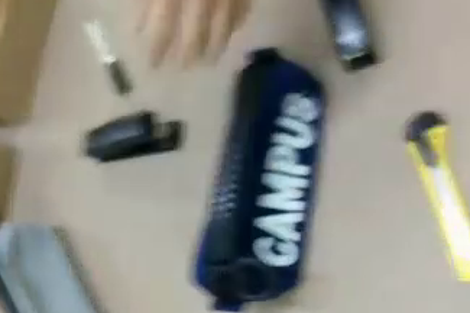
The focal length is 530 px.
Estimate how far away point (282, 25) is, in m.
0.514
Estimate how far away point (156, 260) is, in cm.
55.2
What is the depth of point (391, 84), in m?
0.441
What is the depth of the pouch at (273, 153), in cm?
44.9
